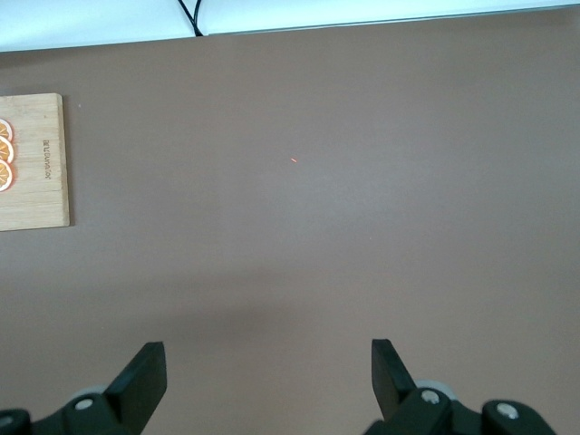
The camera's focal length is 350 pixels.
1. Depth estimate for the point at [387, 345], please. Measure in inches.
The point at [387, 345] sits about 5.5 inches away.
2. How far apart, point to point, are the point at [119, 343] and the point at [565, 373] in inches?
That's roughly 31.3 inches.
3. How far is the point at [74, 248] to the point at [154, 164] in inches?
Best guess: 8.2 inches.
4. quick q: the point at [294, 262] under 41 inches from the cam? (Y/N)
Y
